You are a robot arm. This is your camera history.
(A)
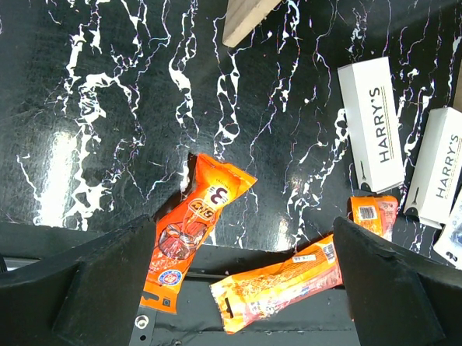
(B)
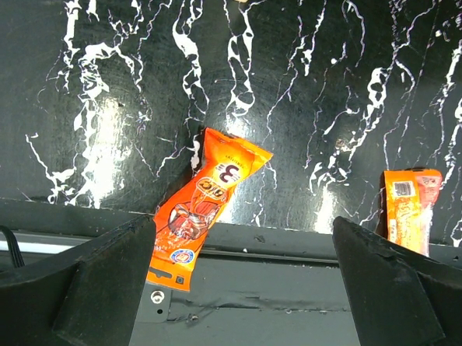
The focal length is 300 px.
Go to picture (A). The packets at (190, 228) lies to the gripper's left.
